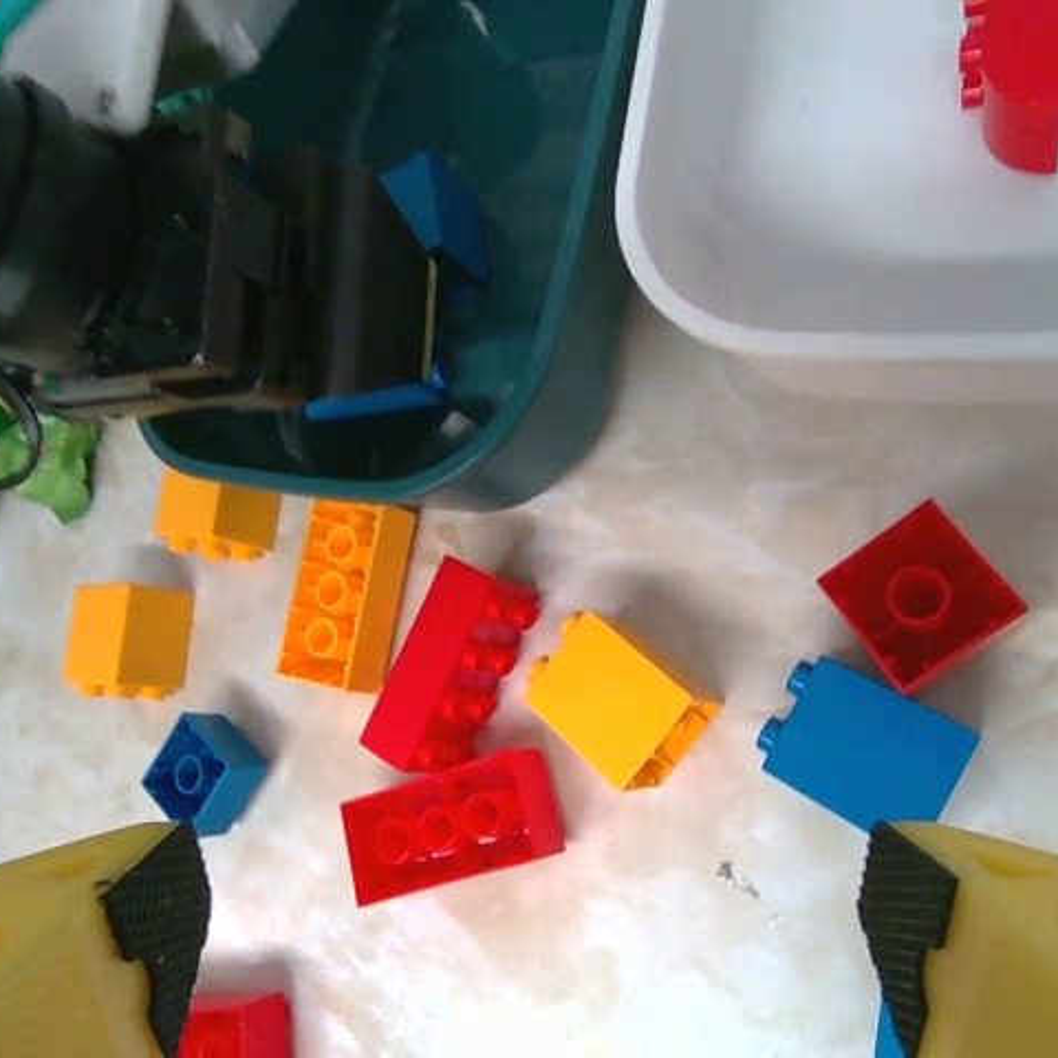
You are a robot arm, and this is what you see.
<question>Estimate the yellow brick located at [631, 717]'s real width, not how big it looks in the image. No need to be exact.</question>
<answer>Roughly 32 mm</answer>
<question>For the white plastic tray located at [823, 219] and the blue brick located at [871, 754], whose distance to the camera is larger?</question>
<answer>The white plastic tray</answer>
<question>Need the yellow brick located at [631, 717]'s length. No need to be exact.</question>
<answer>Roughly 48 mm</answer>
